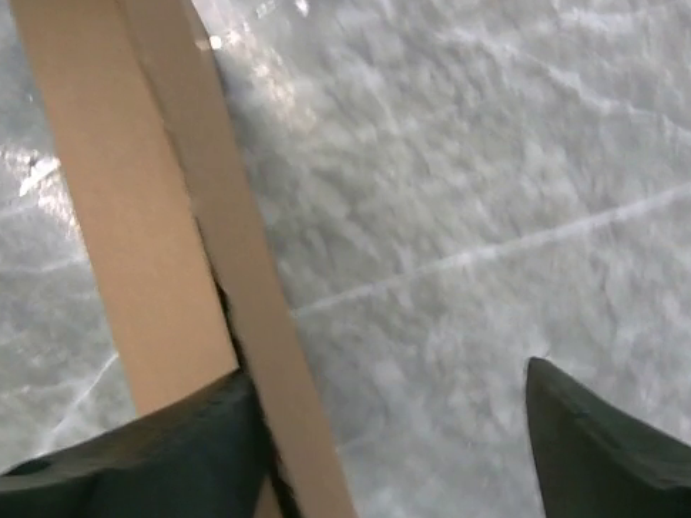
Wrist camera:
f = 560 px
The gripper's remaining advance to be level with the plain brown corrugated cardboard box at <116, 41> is 5.0 cm.
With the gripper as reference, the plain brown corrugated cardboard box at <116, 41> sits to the left.
